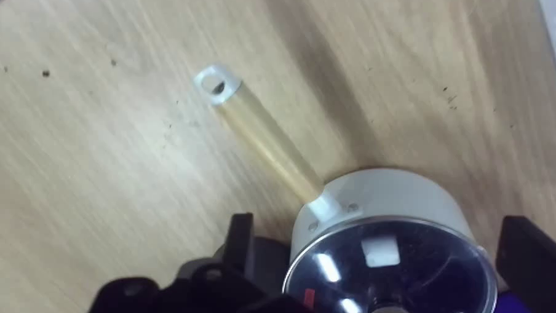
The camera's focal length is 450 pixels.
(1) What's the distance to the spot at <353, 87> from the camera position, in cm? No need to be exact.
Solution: 36
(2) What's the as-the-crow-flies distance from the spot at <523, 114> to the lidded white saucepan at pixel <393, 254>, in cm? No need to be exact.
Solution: 16
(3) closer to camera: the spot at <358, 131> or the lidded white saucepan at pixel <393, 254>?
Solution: lidded white saucepan at pixel <393, 254>
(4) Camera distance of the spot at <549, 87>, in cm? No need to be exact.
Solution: 34
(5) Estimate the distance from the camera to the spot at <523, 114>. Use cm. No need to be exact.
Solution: 36
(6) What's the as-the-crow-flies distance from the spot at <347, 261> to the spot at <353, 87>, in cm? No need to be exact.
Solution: 14
